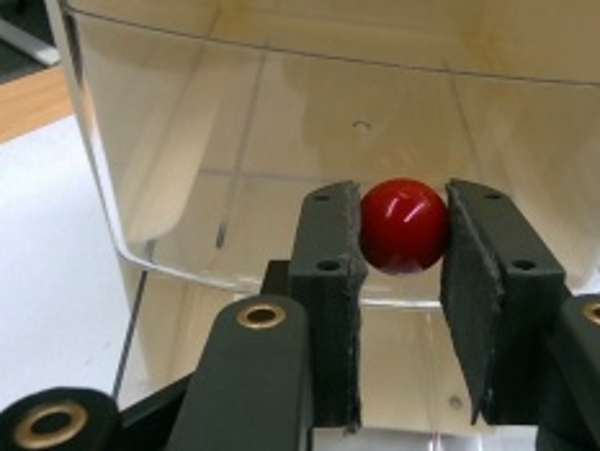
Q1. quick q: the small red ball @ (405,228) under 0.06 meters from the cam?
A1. No.

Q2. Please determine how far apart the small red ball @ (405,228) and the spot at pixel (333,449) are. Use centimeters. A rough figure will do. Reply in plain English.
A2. A straight line from the small red ball @ (405,228) to the spot at pixel (333,449) would be 14 centimeters long.

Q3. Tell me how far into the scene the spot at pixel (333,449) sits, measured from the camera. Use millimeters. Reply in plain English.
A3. The distance between the lens and the spot at pixel (333,449) is 212 millimeters.

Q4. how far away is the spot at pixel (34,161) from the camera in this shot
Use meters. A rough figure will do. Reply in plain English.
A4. The spot at pixel (34,161) appears at a camera distance of 0.34 meters.

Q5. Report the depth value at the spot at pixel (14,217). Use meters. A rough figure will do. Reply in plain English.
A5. Measured from the camera, the spot at pixel (14,217) is 0.30 meters away.

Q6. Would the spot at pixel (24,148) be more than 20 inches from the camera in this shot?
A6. No.

